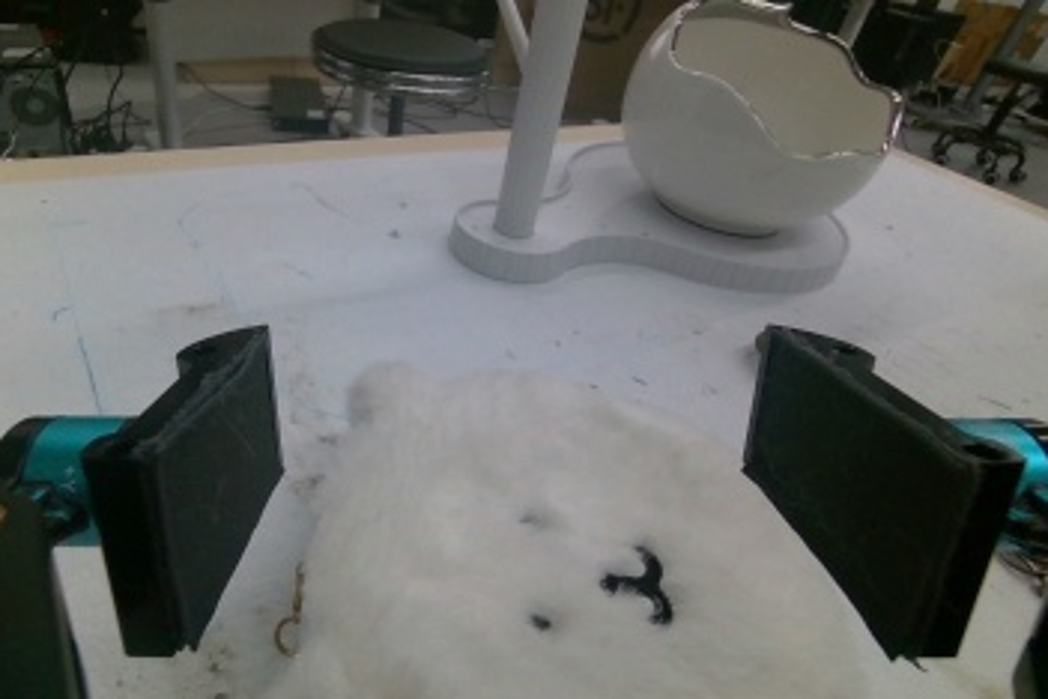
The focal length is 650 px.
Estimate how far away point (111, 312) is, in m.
0.241
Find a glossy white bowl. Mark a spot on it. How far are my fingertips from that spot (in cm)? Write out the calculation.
Where the fingertips would meet: at (512, 401), depth: about 11.4 cm
Glossy white bowl: at (765, 156), depth: about 29.8 cm
Forward = object depth - fingertip depth = 29.8 - 11.4 = 18.4 cm
Right of the fingertips: about 13.3 cm
Down from the fingertips: about -10.1 cm
Straight-line distance = sqrt(forward^2 + right^2 + down^2) = sqrt(18.4^2 + 13.3^2 + (-10.1)^2) = 24.8 cm
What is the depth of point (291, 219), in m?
0.318
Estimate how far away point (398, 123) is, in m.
1.232
